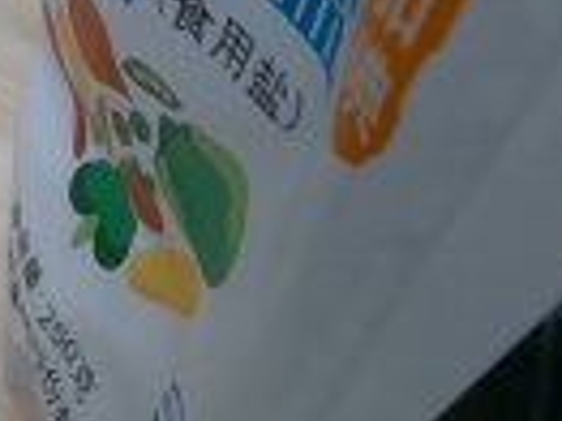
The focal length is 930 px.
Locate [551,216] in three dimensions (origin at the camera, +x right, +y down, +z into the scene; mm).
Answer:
(16, 0, 61)

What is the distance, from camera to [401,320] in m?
0.075

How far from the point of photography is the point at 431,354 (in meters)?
0.075

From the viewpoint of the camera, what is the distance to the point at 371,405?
0.083 metres

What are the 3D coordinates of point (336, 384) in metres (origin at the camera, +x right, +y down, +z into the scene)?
(0.004, 0.015, 0.084)

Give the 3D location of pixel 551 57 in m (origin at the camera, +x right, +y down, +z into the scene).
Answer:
(0.015, -0.009, 0.055)

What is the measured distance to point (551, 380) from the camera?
79mm

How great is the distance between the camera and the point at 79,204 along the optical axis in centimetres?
10.4

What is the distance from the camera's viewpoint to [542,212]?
2.42 inches

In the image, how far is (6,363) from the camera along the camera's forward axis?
0.521 feet

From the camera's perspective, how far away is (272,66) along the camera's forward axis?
0.083 meters

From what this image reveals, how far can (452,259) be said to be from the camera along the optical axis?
6.8 cm
